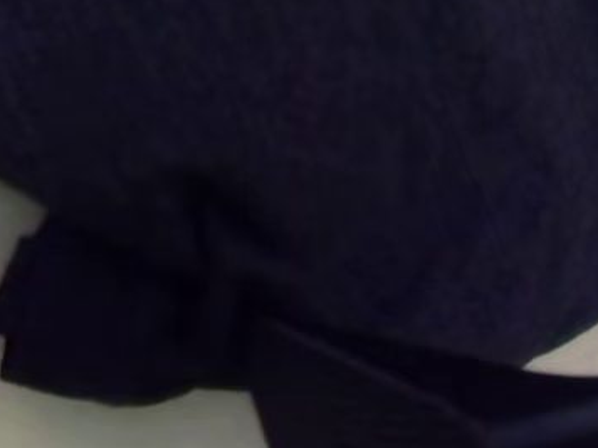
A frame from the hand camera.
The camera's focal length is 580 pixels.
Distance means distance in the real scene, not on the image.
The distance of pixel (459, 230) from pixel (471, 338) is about 1.1 inches.
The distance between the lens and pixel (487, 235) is 5.4 inches.
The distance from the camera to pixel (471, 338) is 5.6 inches.
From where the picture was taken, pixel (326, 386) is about 3.2 inches away.
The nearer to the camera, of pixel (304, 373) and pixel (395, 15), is pixel (304, 373).
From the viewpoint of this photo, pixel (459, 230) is 5.3 inches away.
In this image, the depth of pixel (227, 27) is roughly 4.2 inches.
